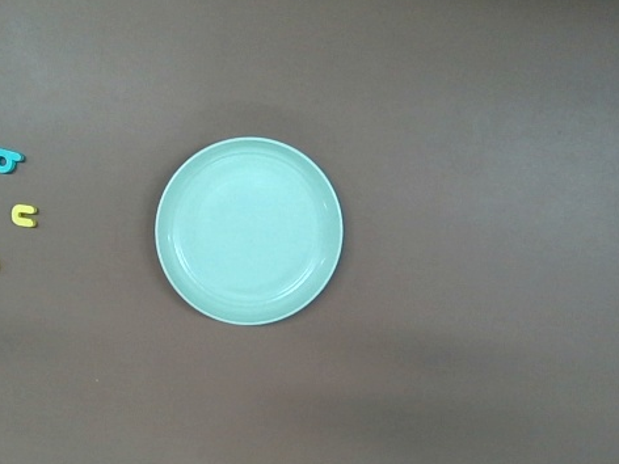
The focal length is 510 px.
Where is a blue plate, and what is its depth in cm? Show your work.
Position in the image: (249, 227)
Opposite edges: (155, 231), (341, 231)
Size in the image = 341 - 155 = 186 px
Physical size ~ 19.9 cm
Distance from the camera = focal length * physical size / size in the image = 510 * 19.9 / 186 = 54.6 cm
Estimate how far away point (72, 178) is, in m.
0.551
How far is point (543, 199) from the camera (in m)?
0.552
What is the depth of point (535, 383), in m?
0.598
